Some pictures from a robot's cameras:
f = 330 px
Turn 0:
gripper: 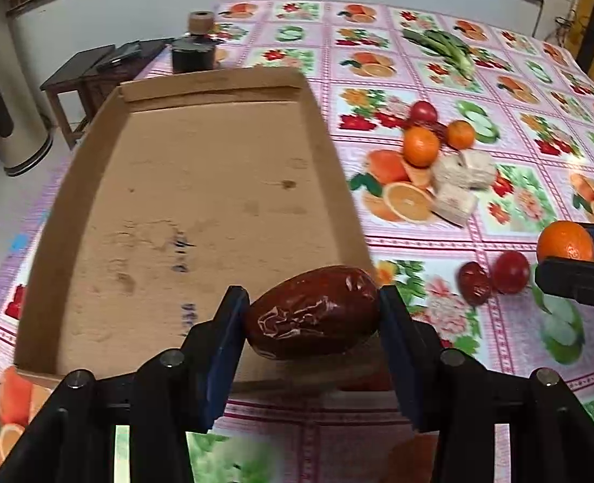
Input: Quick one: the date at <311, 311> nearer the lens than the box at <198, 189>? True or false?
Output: true
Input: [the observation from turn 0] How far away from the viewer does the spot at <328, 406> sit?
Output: 16.6 cm
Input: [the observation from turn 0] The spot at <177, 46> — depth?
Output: 32.8 cm
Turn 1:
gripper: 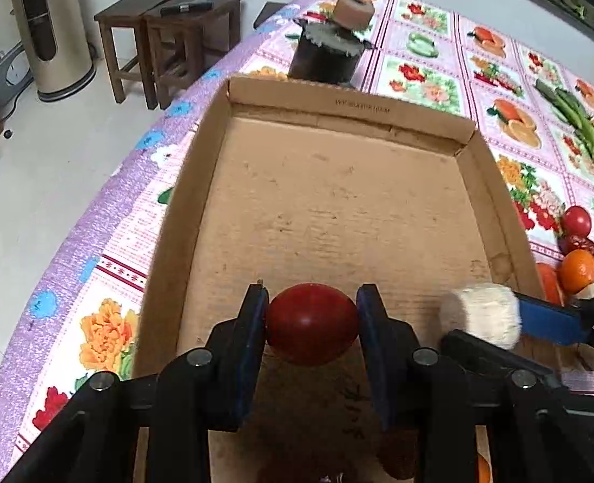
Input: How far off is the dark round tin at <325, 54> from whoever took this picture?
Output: 24.0 cm
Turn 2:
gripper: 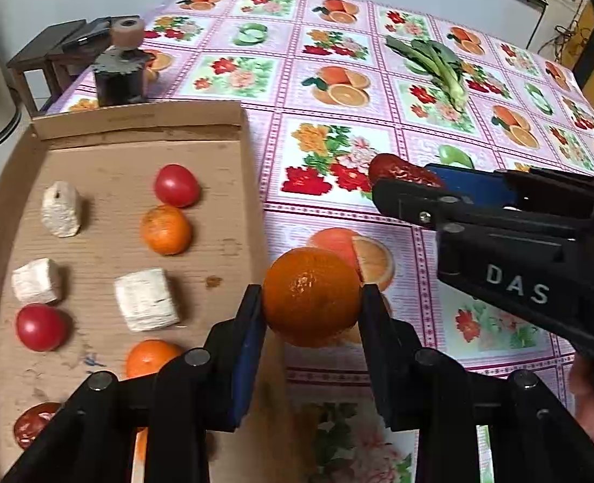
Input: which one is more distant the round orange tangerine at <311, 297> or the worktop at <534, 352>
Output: the worktop
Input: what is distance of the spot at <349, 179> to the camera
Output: 27.4 cm
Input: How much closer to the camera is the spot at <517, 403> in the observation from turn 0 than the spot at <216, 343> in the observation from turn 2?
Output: 2.9 cm
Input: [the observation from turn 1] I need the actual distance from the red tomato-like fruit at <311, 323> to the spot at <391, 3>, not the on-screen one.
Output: 57.6 cm
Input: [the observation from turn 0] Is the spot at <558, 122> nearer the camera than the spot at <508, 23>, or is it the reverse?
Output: the spot at <558, 122>
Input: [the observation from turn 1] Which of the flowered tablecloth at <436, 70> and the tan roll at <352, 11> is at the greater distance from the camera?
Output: the flowered tablecloth
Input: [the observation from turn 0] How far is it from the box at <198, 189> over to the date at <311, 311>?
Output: 18.2 cm
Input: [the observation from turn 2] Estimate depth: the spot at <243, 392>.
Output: 8.1 cm
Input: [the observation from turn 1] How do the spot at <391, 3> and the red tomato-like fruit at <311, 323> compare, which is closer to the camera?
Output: the red tomato-like fruit at <311, 323>
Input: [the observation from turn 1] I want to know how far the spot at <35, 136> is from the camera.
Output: 118.3 cm
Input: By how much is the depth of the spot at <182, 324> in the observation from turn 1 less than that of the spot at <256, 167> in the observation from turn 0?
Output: 11.3 cm
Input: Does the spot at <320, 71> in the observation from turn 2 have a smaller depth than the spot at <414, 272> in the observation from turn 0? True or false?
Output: false
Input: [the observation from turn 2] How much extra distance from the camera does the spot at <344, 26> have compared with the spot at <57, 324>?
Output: 29.4 cm
